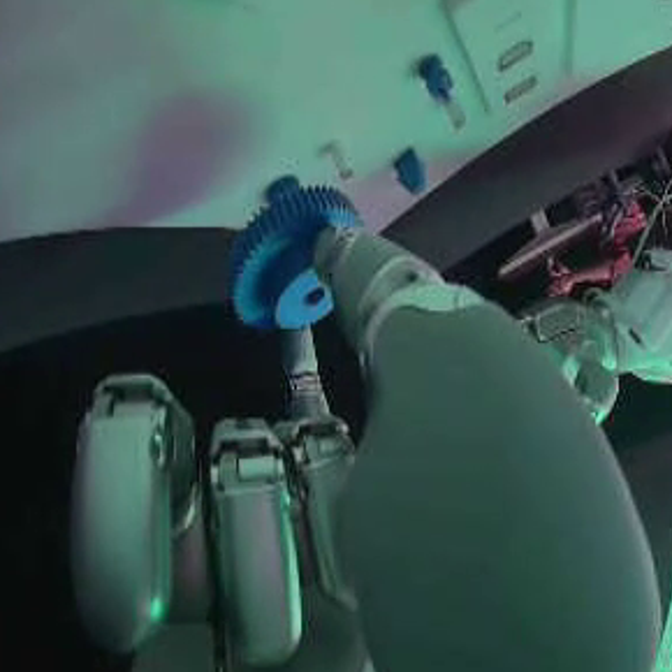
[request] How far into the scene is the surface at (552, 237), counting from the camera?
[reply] 125.7 centimeters
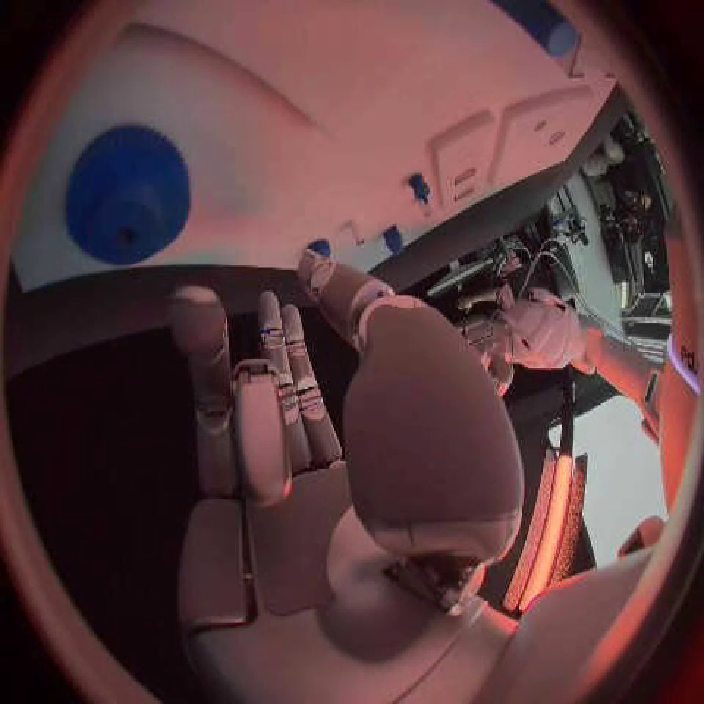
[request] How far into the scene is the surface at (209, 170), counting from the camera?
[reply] 6.7 centimeters
